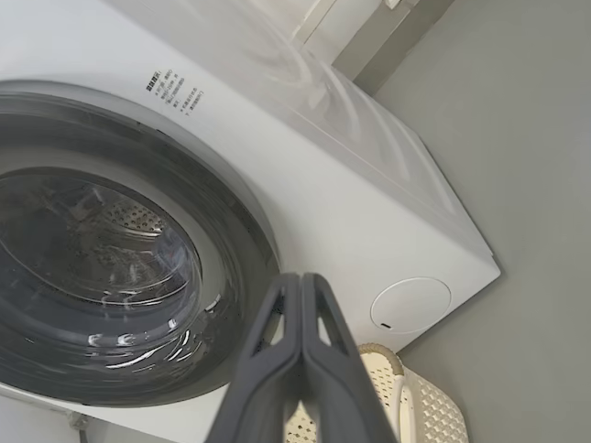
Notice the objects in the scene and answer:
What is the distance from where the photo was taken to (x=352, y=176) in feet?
1.534

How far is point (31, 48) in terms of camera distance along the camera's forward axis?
0.371 meters

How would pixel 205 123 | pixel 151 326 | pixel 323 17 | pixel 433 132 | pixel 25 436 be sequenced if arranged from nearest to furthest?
pixel 205 123 → pixel 151 326 → pixel 433 132 → pixel 323 17 → pixel 25 436

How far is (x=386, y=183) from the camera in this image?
0.499 m

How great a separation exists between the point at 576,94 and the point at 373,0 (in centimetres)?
72.5

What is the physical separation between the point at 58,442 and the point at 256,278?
1.609m

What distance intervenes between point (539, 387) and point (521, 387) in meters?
0.022

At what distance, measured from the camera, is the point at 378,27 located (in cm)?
117.3

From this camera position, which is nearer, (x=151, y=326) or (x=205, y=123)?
(x=205, y=123)

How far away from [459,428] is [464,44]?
0.789 meters

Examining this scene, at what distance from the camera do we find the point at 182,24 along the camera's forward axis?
428 millimetres

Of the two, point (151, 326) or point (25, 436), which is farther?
point (25, 436)

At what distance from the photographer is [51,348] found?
0.609 m

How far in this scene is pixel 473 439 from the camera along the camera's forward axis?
52.0 cm

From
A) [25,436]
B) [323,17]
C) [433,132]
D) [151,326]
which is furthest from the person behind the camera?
[25,436]

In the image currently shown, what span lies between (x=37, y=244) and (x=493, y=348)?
60.9 cm

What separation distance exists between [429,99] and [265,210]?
638 millimetres

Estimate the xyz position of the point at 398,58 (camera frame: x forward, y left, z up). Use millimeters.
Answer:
(1161, -266, 423)

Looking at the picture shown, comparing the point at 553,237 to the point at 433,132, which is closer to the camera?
the point at 553,237

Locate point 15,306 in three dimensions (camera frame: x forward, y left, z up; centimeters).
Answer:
(57.9, 36.8, -11.2)

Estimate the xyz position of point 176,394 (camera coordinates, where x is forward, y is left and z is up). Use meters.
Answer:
(0.629, 0.167, -0.244)

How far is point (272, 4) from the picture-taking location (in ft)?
3.767

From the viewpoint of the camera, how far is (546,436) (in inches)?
17.98
